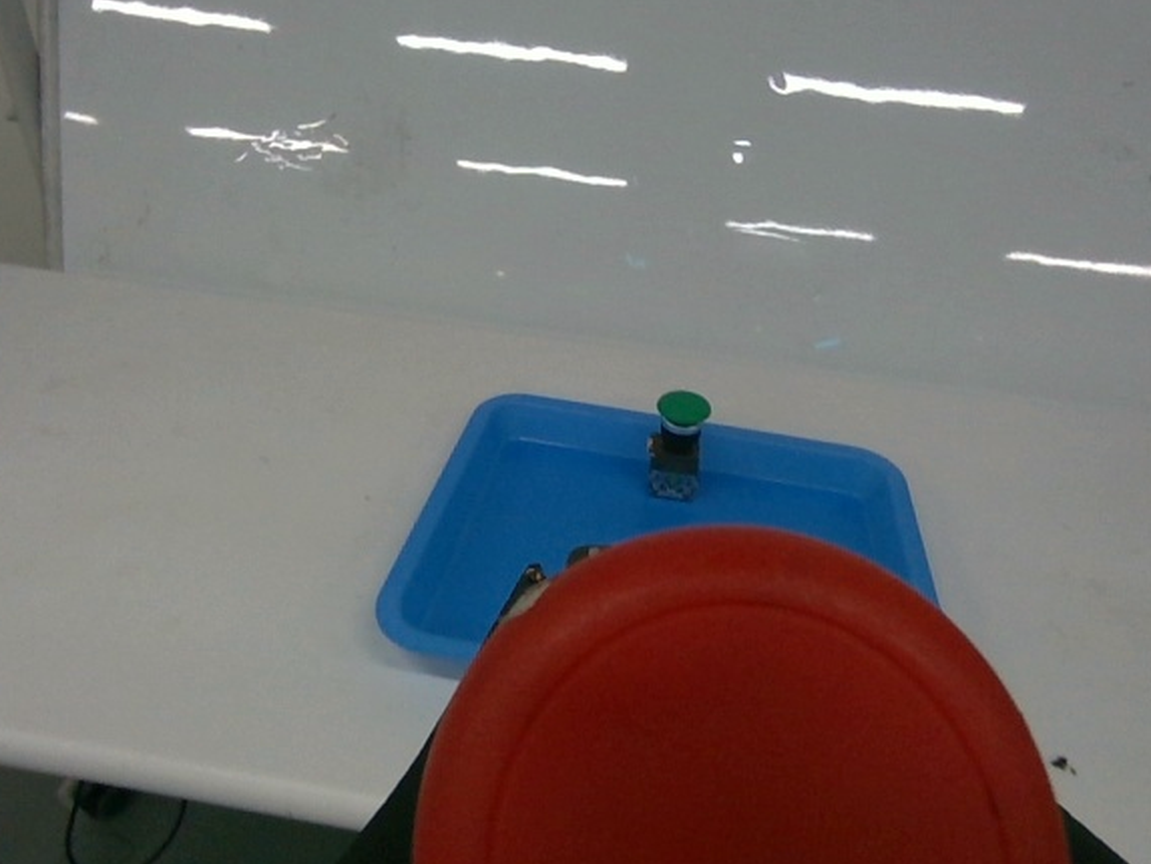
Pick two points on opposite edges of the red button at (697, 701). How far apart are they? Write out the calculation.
Actual size ~ 5.2 cm
Opposite edges: (450, 701), (1013, 701)
Apparent size = 1013 - 450 = 563 px
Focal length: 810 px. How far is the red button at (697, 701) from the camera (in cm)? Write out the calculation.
Depth = focal length * actual size / apparent size = 810 * 5.2 / 563 = 7.5 cm
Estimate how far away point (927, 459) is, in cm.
67.4
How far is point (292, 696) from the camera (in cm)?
44.1
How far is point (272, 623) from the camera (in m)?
0.481
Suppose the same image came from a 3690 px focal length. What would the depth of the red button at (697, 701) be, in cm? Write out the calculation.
Depth = focal length * actual size / apparent size = 3690 * 5.2 / 563 = 34.1 cm
